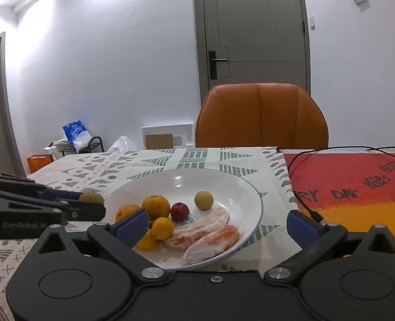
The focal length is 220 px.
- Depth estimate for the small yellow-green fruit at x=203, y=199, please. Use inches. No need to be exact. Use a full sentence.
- Measured from the camera, the small yellow-green fruit at x=203, y=199 is 11 in away.
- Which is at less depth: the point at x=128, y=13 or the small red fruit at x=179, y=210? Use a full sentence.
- When the point at x=128, y=13 and the small red fruit at x=179, y=210 are compared by distance to the camera, the closer is the small red fruit at x=179, y=210.
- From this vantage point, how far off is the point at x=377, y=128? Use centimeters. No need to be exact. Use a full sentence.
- The point at x=377, y=128 lies at roughly 68 cm from the camera.
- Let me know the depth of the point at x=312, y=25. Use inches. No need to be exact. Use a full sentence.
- Measured from the camera, the point at x=312, y=25 is 48 in away.
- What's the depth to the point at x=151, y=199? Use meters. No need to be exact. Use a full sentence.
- From the lens, the point at x=151, y=199 is about 0.27 m away.
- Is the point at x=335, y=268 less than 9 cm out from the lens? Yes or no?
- Yes.
